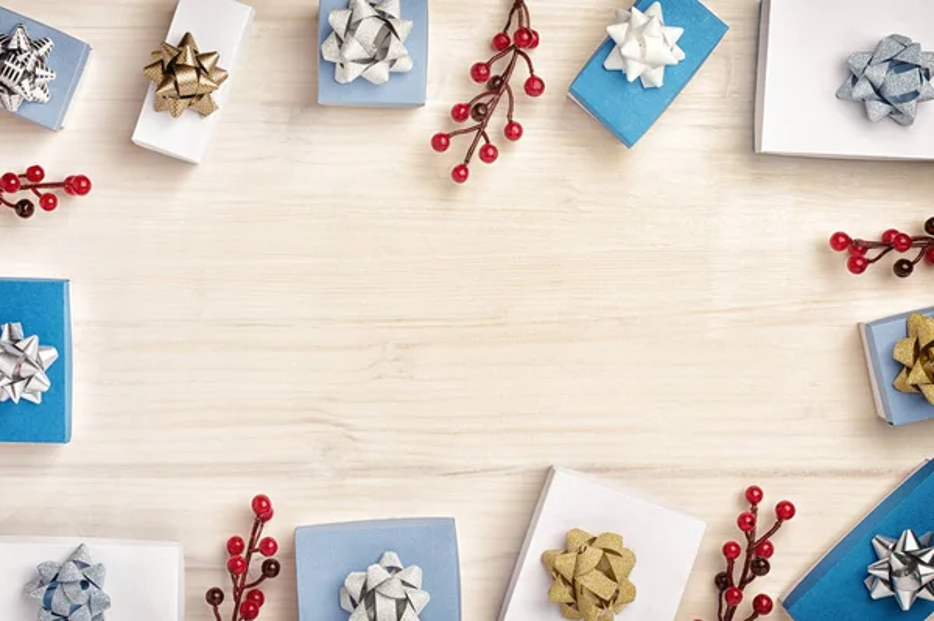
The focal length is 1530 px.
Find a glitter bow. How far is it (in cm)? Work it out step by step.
Location: (186, 78)
Opposite edges: (162, 44), (209, 114)
Apparent size = √((209 − 162)² + (114 − 44)²) = 84 px
Actual size ≈ 5.0 cm
Distance from the camera = focal length × actual size / apparent size = 1530 × 5.0 / 84 = 91.1 cm
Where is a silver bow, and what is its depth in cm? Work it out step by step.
Location: (902, 568)
Opposite edges: (898, 606), (911, 531)
Apparent size = √((911 − 898)² + (606 − 531)²) = 76 px
Actual size ≈ 4.7 cm
Distance from the camera = focal length × actual size / apparent size = 1530 × 4.7 / 76 = 94.6 cm
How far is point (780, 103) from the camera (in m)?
0.939
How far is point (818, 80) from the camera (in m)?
0.940
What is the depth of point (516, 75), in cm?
95.2
